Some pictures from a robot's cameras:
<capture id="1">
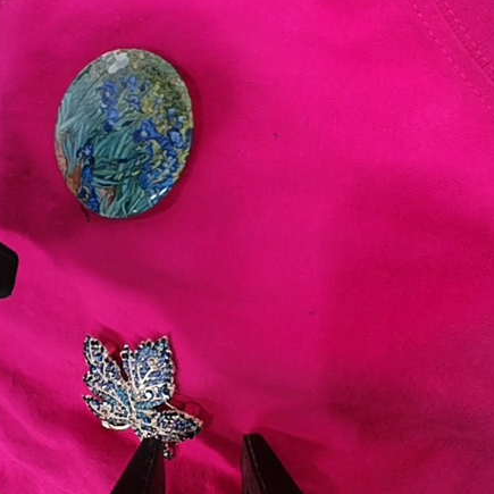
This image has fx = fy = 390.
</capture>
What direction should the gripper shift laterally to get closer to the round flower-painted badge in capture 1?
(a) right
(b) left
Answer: b
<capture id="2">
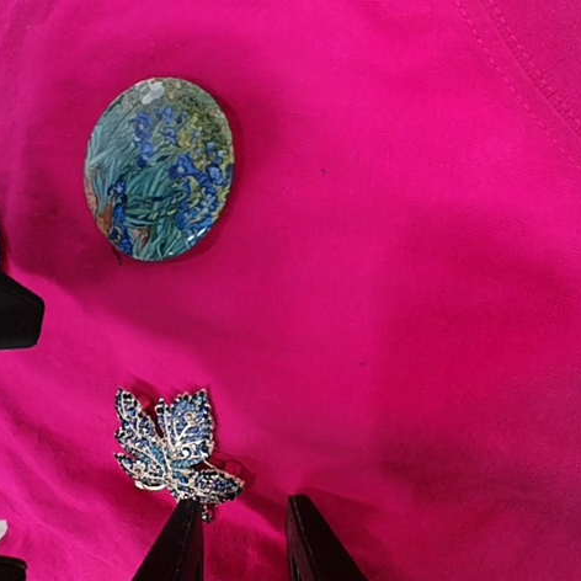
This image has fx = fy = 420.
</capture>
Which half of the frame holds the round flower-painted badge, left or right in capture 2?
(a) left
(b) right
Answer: a
